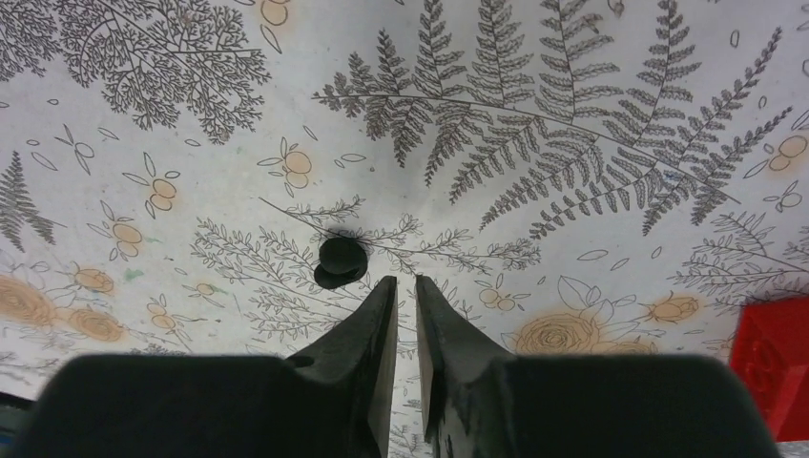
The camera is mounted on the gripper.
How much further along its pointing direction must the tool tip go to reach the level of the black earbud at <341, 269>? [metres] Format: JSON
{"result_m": 0.019}
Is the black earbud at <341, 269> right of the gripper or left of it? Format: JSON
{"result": "left"}
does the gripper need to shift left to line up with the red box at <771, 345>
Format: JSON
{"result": false}
